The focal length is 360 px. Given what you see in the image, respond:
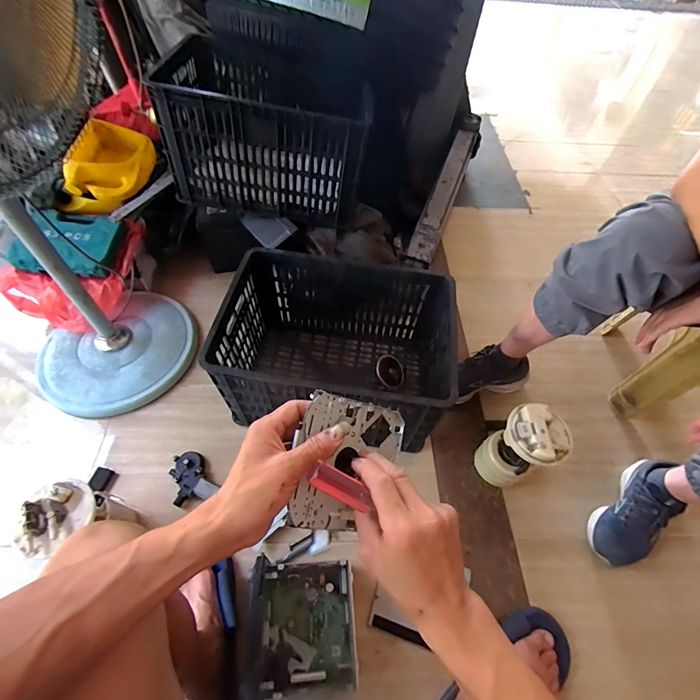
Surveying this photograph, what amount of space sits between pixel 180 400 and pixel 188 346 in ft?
0.484

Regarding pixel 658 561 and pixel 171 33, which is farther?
pixel 171 33

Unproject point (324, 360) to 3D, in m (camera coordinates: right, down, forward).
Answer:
(-0.071, 0.028, 0.991)

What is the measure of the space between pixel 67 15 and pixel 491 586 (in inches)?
44.32

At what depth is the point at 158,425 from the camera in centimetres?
88.3

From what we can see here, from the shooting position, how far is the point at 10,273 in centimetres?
89.9

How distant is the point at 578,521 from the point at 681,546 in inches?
7.99

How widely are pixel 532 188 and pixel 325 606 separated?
159.7 centimetres

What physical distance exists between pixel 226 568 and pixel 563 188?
1.738 metres

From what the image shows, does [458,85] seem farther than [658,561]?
Yes

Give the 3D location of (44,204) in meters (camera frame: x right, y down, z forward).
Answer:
(-0.825, -0.393, 0.978)

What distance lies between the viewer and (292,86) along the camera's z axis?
951 mm

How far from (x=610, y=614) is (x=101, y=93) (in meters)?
1.877

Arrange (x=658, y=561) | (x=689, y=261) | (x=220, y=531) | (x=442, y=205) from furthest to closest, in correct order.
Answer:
(x=442, y=205) > (x=658, y=561) > (x=689, y=261) > (x=220, y=531)

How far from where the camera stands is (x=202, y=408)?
2.936 feet

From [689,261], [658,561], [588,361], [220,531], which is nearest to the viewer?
[220,531]

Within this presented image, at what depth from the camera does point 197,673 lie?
0.501 metres

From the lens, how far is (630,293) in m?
0.550

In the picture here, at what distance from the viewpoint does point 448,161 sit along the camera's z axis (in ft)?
4.231

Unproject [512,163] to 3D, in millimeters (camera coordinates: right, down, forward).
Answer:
(710, -817, 1588)

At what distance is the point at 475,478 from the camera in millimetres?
856

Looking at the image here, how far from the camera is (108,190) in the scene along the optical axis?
979mm

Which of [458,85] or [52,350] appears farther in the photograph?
[458,85]
